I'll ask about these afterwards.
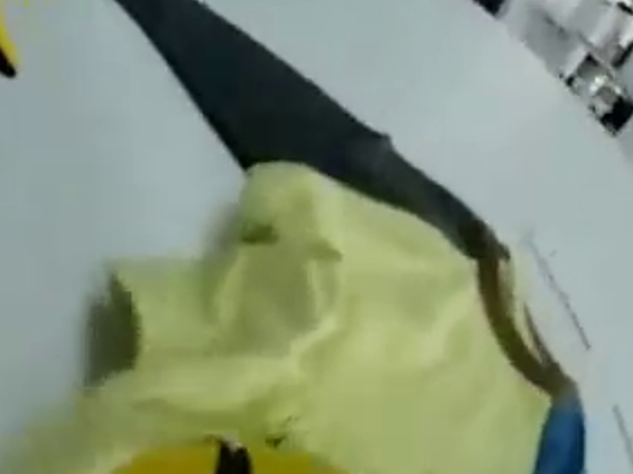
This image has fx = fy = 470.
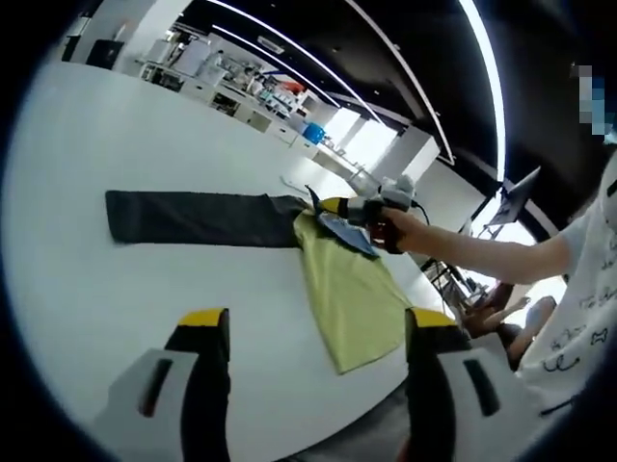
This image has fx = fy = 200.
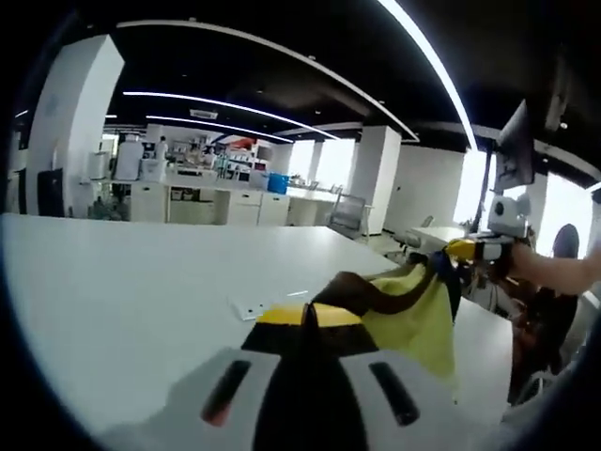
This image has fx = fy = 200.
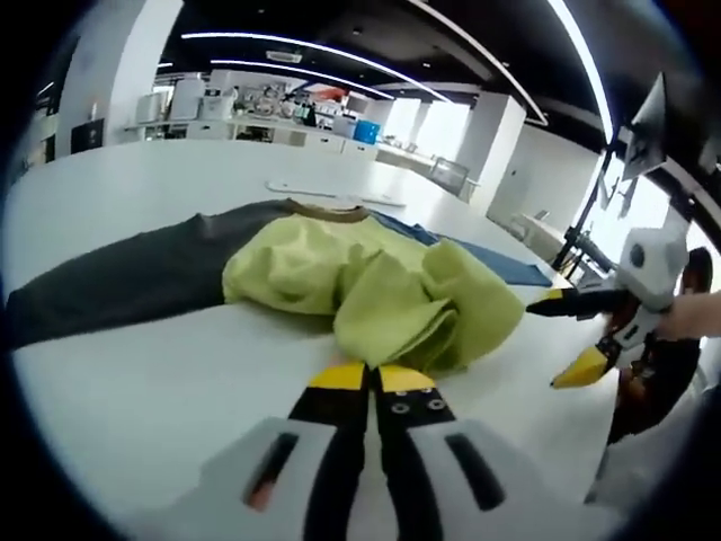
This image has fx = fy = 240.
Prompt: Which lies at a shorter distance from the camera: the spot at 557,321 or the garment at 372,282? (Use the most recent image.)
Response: Of the garment at 372,282 and the spot at 557,321, the one nearer the lens is the garment at 372,282.

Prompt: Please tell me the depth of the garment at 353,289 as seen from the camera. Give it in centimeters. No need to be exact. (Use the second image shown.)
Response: The garment at 353,289 is at a depth of 38 cm.

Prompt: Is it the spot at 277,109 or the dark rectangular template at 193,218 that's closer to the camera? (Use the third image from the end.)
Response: Between the spot at 277,109 and the dark rectangular template at 193,218, the one that comes first in depth is the dark rectangular template at 193,218.

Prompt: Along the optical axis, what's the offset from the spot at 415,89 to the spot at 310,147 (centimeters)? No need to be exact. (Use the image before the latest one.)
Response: The depth of the spot at 310,147 minus the depth of the spot at 415,89 comes out to 353 cm.

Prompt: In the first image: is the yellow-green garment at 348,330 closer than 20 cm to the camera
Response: no

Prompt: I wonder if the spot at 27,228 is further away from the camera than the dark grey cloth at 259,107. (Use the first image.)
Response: no

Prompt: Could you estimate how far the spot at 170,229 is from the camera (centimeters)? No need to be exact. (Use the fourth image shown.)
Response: The spot at 170,229 lies at roughly 20 cm from the camera.

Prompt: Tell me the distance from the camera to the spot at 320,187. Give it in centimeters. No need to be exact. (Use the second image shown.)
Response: The spot at 320,187 sits 84 cm from the camera.

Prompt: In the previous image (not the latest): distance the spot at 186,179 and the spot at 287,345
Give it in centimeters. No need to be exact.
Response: The estimated distance from the spot at 287,345 to the spot at 186,179 is 270 cm.

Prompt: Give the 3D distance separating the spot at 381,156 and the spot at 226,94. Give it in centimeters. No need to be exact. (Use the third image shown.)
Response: As the crow flies, the spot at 381,156 to the spot at 226,94 is 376 cm.

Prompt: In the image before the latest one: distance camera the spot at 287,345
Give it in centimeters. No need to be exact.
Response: Measured from the camera, the spot at 287,345 is 8 cm away.

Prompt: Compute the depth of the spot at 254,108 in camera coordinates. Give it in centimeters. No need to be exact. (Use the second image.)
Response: From where the picture was taken, the spot at 254,108 is about 222 cm away.

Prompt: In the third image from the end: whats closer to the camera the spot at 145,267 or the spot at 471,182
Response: Between the spot at 145,267 and the spot at 471,182, the lens is nearest to the spot at 145,267.

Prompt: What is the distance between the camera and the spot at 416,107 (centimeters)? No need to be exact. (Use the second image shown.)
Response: Measured from the camera, the spot at 416,107 is 350 cm away.

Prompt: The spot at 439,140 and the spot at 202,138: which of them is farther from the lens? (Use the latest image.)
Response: Checking the spot at 439,140 against the spot at 202,138, the farther from the camera turns out to be the spot at 439,140.

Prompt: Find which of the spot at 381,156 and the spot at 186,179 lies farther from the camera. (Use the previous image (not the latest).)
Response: Seen from the camera, of the spot at 381,156 and the spot at 186,179 the further one is the spot at 381,156.

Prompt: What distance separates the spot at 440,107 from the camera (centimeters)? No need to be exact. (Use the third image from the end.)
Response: Judging by eye, the spot at 440,107 is 285 cm from the camera.

